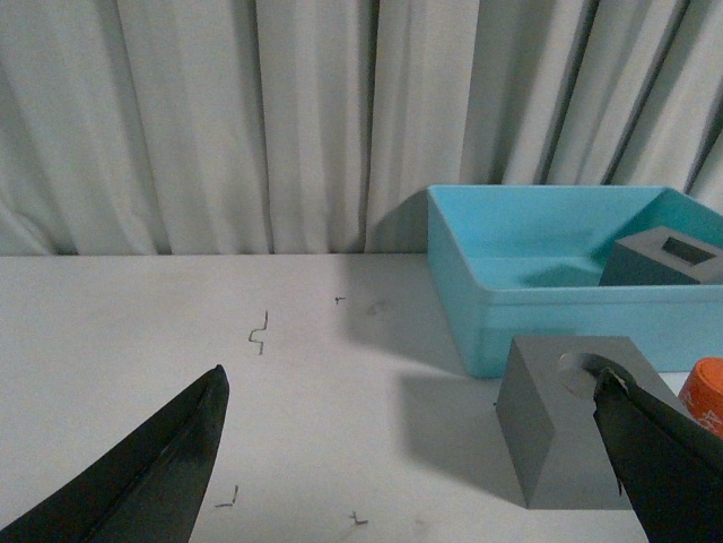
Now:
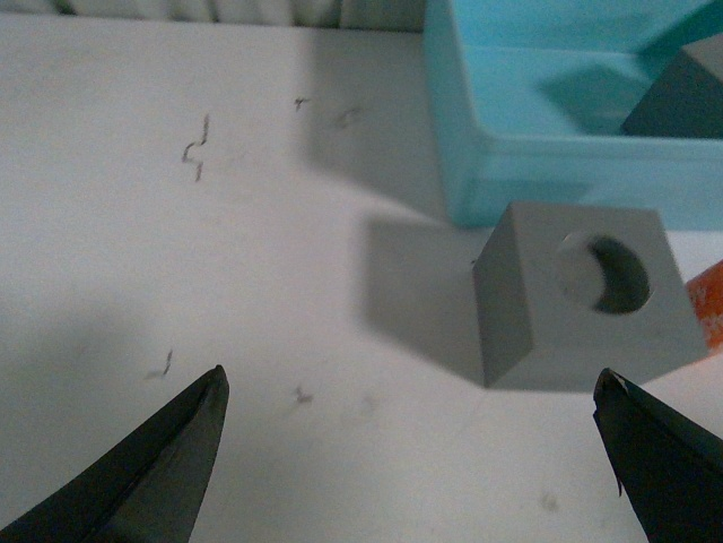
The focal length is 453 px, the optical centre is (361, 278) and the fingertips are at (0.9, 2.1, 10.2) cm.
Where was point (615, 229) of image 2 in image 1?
[599, 349]
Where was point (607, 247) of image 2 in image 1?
[597, 363]
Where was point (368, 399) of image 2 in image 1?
[420, 521]
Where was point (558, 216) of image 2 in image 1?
[553, 342]
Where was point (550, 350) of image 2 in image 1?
[571, 431]
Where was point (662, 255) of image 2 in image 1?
[643, 364]
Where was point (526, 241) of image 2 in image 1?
[532, 360]
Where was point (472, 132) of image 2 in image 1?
[475, 292]
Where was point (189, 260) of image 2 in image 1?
[254, 412]
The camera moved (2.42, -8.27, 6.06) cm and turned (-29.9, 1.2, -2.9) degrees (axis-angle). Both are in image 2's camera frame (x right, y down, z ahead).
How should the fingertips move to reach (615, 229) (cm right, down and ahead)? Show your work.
Match in image 1: (599, 349)
Lens distortion: small
With the camera's turn undone = (599, 349) rotated by (29.9, -1.2, 2.9) degrees = (601, 118)
Parallax in y = 118 - 229 = -111 px
Pixels from centre = 118 - 278 = -160 px
Depth = (focal length · move down - pixels from centre · move ahead) / parallax = (453 · (-8.27) - (-160) · 6.06) / (-111) = (-3746.31 - (-969.6)) / (-111) = -2776.71 / (-111) = 25.0 cm
Right of the camera ≈ 14.2 cm
Down from the camera ≈ -2.7 cm
Offset = (right, down, depth) - fingertips = (14.2, -2.7, 25.0) - (0.9, 2.1, 10.2) = (13.3, -4.8, 14.8) cm
Would closing now pinch that exact spot? no
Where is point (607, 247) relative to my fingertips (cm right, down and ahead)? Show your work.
Match in image 1: (597, 363)
Lens distortion: small
With the camera's turn undone = (597, 363) rotated by (29.9, -1.2, 2.9) degrees = (594, 132)
Parallax in y = 132 - 247 = -115 px
Pixels from centre = 132 - 278 = -146 px
Depth = (focal length · move down - pixels from centre · move ahead) / parallax = (453 · (-8.27) - (-146) · 6.06) / (-115) = (-3746.31 - (-884.76)) / (-115) = -2861.55 / (-115) = 24.9 cm
Right of the camera ≈ 13.7 cm
Down from the camera ≈ -1.7 cm
Offset = (right, down, depth) - fingertips = (13.7, -1.7, 24.9) - (0.9, 2.1, 10.2) = (12.8, -3.8, 14.7) cm
Would closing now pinch that exact spot? no
